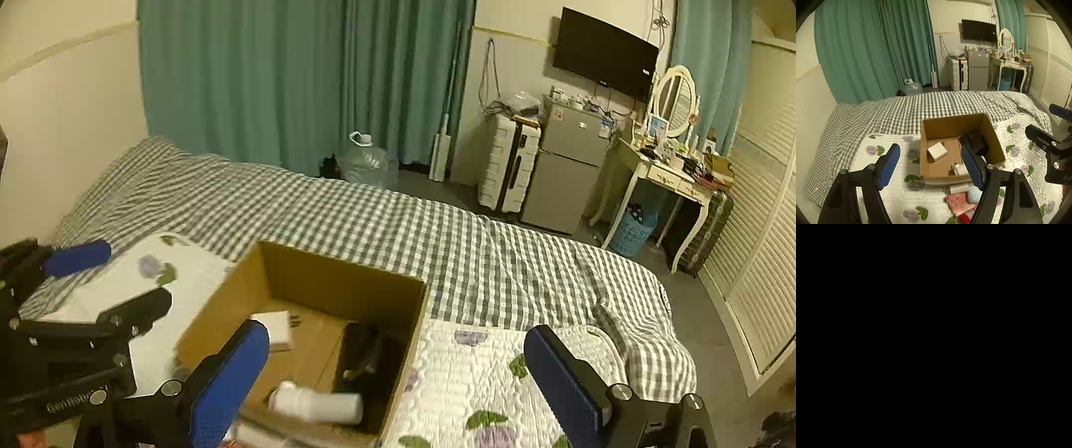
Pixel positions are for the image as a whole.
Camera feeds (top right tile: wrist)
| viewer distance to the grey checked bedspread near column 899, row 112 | 520 millimetres |
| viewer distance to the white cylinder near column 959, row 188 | 240 millimetres |
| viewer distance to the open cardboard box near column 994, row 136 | 268 millimetres |
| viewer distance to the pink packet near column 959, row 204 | 212 millimetres |
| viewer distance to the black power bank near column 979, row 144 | 311 millimetres |
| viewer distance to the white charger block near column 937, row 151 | 339 millimetres |
